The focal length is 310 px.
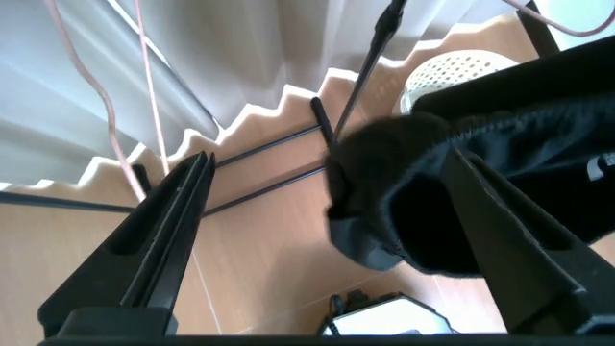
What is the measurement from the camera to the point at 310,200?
1.239 meters

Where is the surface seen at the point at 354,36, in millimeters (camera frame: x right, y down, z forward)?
(160, -452, 1039)

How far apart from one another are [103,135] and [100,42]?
0.436 m

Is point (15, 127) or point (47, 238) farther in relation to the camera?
point (47, 238)

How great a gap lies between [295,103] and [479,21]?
83.3 cm

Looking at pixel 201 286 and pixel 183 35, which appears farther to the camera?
pixel 201 286

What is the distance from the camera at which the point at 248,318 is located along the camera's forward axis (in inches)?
45.46

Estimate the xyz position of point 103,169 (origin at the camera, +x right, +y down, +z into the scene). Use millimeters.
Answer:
(-799, -15, 1246)

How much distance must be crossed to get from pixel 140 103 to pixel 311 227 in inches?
28.21

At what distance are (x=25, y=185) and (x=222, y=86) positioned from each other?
0.904m

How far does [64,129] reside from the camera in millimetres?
863

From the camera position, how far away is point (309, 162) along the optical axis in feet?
4.150

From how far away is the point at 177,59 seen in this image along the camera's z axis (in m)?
0.724

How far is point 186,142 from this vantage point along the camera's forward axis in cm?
126.5

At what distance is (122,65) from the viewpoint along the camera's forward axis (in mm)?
734

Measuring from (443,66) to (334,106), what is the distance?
16.77 inches

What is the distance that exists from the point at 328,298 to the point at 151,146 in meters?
0.841

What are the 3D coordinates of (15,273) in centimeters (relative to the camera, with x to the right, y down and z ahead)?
(-107.6, 37.3, 117.0)

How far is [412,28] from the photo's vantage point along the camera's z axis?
1.087m

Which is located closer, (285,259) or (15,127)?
(15,127)

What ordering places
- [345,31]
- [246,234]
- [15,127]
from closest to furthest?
[15,127]
[345,31]
[246,234]

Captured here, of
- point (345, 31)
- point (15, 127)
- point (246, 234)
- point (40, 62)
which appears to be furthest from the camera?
point (246, 234)

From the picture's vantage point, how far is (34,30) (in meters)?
0.549
